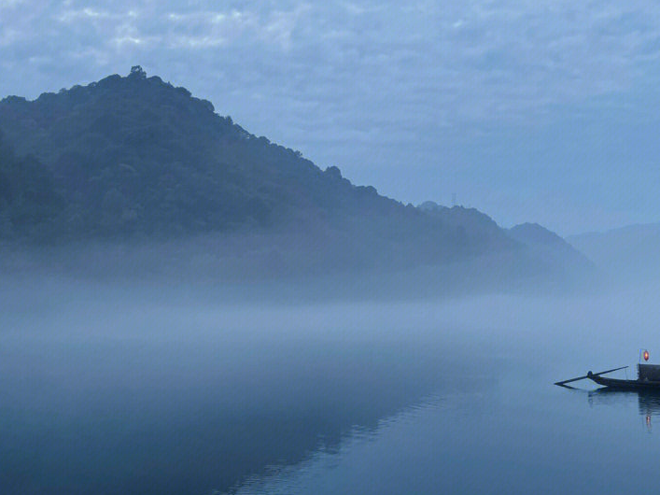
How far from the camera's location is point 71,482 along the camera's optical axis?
37.4 metres

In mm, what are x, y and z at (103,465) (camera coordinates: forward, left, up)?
(40802, 11292, -10881)

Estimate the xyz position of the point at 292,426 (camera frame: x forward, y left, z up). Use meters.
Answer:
(51.89, 2.35, -11.52)

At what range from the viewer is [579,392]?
6451 cm

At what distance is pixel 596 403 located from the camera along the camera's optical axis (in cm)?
5833

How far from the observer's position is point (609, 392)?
62.0 metres

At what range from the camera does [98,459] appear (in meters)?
42.2

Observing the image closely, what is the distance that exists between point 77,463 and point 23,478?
3.36 metres

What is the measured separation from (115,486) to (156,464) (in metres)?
4.50

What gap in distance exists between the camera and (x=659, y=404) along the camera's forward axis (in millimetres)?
55648

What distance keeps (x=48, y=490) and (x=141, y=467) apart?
5.28m

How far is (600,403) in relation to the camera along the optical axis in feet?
190

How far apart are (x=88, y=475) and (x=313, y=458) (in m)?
11.0

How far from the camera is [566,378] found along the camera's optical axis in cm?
7568

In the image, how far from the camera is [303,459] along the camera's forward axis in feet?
136

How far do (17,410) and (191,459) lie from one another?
79.9 feet

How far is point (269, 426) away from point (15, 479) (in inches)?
690

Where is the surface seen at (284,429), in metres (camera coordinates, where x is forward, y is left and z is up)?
(50.85, 2.84, -11.46)
